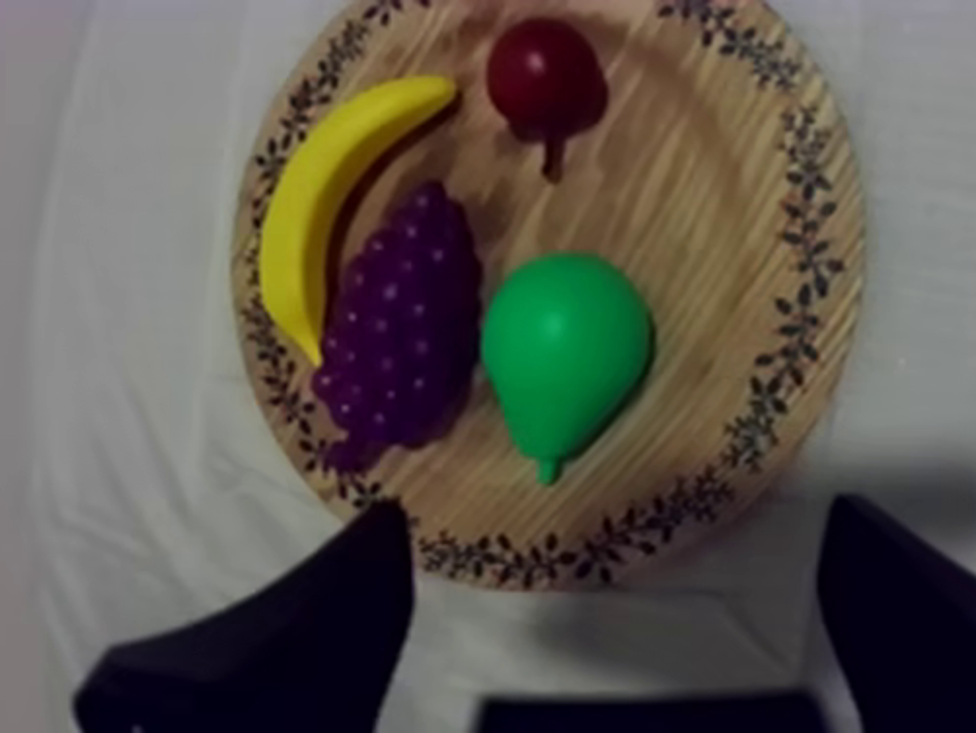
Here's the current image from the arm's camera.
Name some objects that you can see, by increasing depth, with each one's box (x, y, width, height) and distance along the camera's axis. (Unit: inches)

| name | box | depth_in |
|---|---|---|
| green toy pear | [481, 253, 172, 232] | 11.3 |
| red toy cherry | [487, 18, 121, 163] | 11.9 |
| purple toy grapes | [312, 181, 171, 291] | 12.5 |
| round wooden plate | [232, 0, 631, 589] | 12.6 |
| yellow toy banana | [259, 76, 199, 290] | 13.4 |

